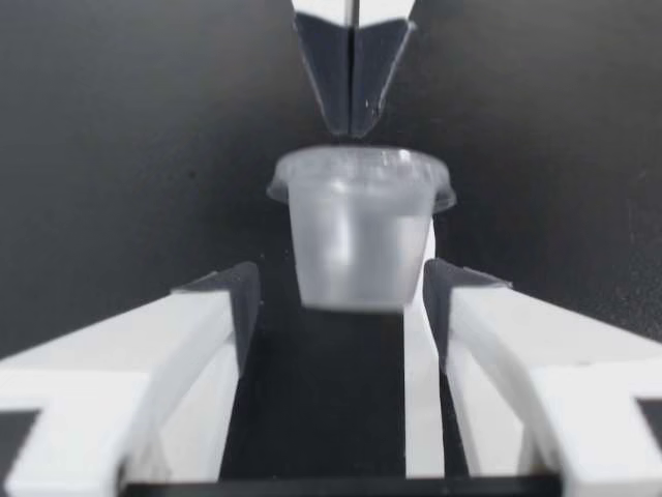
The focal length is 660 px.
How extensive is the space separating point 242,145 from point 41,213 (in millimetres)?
58

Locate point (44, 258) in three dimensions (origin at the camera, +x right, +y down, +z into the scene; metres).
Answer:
(-0.081, 0.004, 0.174)

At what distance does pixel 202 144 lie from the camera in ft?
0.62

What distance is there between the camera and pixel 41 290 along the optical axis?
0.555 feet

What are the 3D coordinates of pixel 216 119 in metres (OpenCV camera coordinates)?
(-0.039, -0.037, 0.193)

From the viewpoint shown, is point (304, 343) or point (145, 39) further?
point (145, 39)

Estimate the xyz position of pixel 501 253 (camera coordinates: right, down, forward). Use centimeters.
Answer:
(3.9, 0.2, 17.1)

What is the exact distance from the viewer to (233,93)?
0.646 feet

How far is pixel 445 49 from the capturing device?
0.666ft

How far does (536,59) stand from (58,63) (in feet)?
0.48

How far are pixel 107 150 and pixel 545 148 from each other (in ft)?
0.41

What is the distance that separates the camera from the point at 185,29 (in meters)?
0.21

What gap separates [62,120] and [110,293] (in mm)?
60

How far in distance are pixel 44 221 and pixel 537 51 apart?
15.1cm

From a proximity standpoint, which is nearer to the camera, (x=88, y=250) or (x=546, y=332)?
(x=546, y=332)

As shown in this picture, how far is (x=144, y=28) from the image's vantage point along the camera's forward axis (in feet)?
0.69

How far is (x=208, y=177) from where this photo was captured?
0.18 meters

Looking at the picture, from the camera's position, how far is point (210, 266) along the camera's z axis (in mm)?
171

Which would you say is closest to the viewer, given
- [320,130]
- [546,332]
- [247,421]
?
[546,332]

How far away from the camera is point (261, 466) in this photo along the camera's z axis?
149 mm

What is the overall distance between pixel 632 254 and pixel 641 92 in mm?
54

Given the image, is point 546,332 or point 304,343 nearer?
point 546,332

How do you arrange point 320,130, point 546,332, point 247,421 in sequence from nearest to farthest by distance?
point 546,332 → point 247,421 → point 320,130
